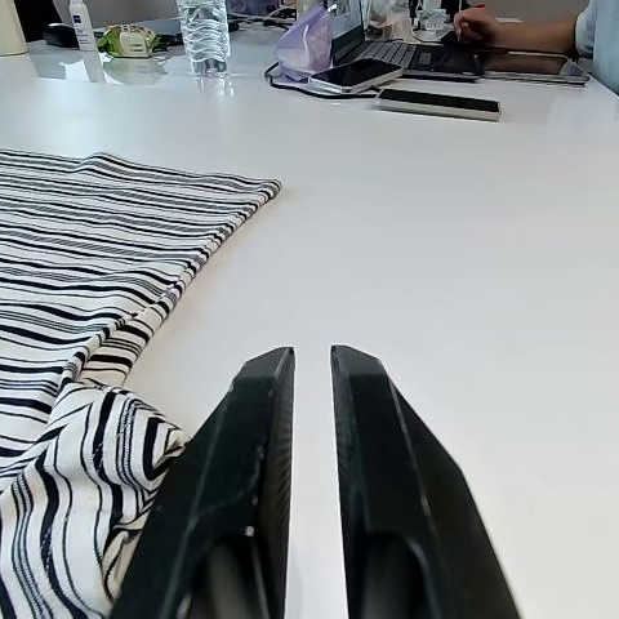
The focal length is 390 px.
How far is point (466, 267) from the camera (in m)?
0.254
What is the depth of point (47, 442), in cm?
13.5
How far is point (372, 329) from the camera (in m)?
0.207
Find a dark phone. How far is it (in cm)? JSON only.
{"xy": [439, 103], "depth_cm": 52.2}
